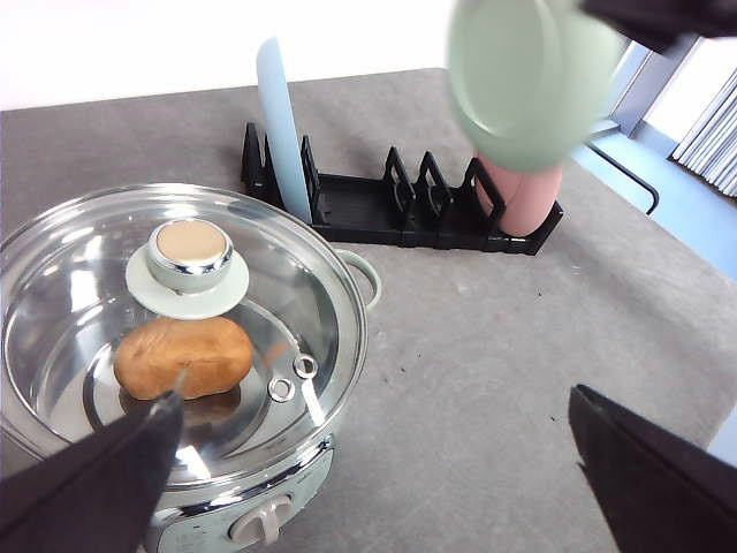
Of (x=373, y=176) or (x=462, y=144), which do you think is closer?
(x=373, y=176)

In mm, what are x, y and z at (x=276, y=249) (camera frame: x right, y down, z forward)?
(-89, -22, 436)

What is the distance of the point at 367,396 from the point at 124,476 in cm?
42.9

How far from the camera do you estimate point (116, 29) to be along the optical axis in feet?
2.18

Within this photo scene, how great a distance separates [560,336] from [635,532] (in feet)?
1.91

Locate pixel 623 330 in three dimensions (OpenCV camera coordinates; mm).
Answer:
(316, 72, 692)

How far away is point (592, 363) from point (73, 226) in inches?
21.75

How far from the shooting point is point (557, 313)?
673 millimetres

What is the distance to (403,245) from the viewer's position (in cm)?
67.7

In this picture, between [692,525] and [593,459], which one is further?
[593,459]

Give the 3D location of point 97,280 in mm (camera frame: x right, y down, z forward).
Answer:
(-216, 4, 397)

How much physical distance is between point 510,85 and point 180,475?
412 mm

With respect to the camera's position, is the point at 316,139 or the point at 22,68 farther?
the point at 316,139

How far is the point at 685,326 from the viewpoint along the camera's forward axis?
737mm

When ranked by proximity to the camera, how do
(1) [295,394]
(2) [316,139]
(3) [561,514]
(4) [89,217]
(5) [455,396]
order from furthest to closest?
1. (2) [316,139]
2. (5) [455,396]
3. (3) [561,514]
4. (4) [89,217]
5. (1) [295,394]

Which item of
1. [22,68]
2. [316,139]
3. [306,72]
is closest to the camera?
[22,68]

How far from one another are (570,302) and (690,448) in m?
0.65

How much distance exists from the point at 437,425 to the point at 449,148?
543 mm

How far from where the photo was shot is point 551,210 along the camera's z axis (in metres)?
0.70

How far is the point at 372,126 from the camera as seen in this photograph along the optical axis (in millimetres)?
875

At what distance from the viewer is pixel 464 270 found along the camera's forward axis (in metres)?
0.68

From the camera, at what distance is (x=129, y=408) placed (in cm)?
39.3

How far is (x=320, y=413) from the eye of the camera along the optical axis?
0.33 metres
